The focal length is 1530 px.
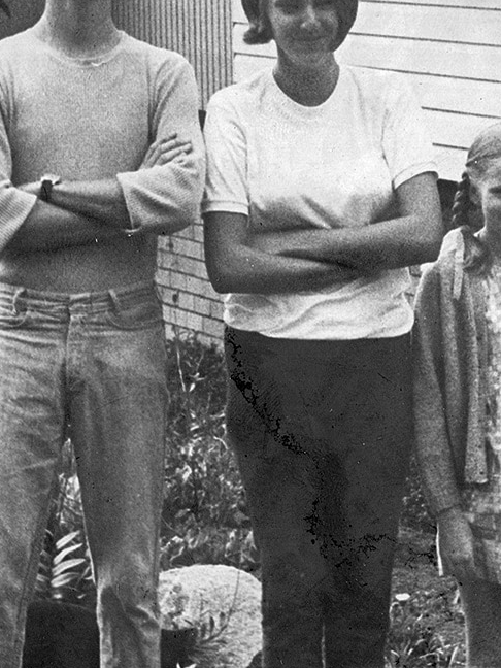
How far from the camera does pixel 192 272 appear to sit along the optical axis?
11.2 m

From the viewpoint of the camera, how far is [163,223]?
12.6 ft

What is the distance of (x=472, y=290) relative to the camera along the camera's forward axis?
394cm

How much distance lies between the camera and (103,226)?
383cm

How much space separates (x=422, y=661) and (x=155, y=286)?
2.75m

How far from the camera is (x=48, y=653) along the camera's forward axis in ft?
17.7

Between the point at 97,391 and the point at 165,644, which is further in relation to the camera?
the point at 165,644

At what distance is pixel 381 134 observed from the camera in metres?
3.93

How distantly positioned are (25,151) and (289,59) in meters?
0.71

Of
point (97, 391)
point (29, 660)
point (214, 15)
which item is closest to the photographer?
point (97, 391)

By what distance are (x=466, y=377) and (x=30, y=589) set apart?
1.25 m

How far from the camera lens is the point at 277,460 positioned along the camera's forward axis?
385 centimetres

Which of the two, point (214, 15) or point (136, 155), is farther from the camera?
point (214, 15)

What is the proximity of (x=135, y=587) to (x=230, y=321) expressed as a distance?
726 mm

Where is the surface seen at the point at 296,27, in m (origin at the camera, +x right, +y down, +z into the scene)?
(0.11, -0.77, 3.83)

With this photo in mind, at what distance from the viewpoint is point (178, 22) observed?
1082 cm

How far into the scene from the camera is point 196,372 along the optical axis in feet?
31.8

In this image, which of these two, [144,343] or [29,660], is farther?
[29,660]

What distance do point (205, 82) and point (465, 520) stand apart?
7.14m

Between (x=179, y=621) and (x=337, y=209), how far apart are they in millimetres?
2645

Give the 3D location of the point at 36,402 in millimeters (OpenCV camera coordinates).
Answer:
(-537, 172, 3832)

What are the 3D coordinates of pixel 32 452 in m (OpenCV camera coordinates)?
(-0.55, 0.30, 3.86)

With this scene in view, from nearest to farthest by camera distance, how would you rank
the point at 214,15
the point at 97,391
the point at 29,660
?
1. the point at 97,391
2. the point at 29,660
3. the point at 214,15
